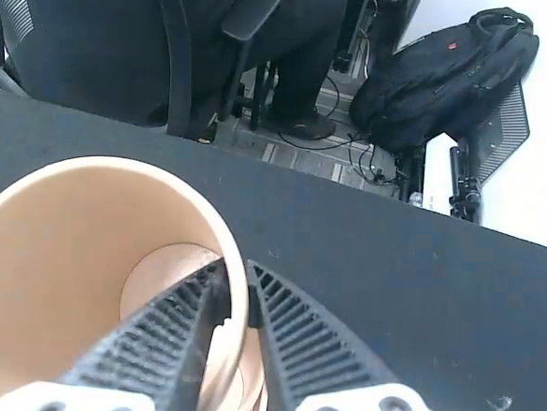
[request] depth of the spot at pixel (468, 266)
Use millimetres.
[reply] around 417 mm
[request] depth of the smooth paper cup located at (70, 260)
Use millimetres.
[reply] around 165 mm
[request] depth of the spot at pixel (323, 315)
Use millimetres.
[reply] around 106 mm
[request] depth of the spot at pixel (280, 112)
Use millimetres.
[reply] around 1316 mm
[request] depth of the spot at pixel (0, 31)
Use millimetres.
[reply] around 732 mm
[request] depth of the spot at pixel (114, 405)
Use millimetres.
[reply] around 74 mm
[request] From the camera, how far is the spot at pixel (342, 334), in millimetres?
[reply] around 99 mm
